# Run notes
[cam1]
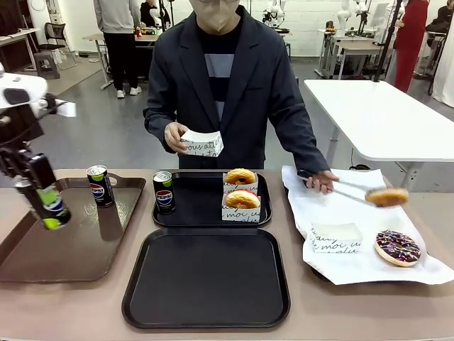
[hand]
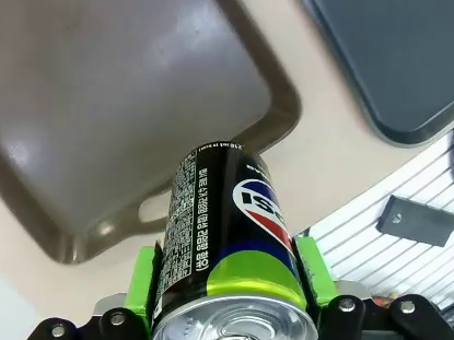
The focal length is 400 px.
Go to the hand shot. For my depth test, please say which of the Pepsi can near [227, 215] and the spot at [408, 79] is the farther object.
the spot at [408, 79]
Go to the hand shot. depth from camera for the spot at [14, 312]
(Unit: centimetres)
approximately 42 centimeters
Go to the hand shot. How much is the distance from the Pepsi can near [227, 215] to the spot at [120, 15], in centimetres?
approximately 25 centimeters
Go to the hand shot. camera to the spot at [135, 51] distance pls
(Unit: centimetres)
approximately 33 centimeters
